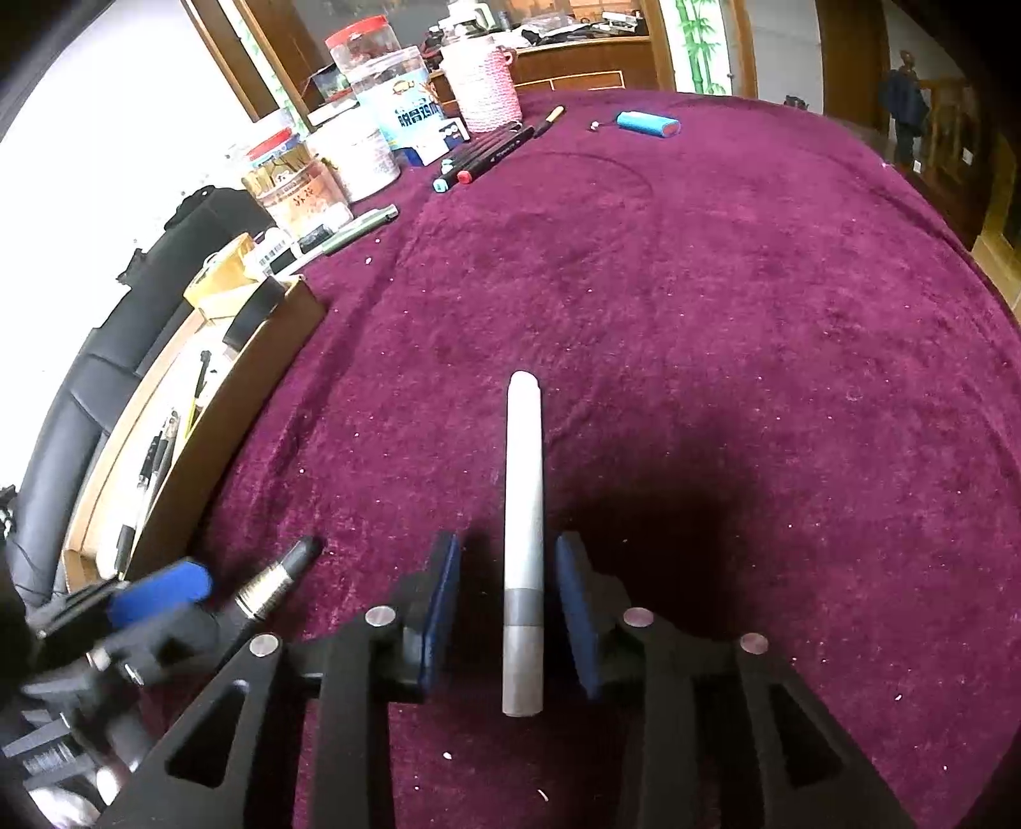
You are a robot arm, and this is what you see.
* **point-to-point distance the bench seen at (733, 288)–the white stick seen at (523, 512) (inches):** 6.2
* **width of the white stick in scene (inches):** 0.5
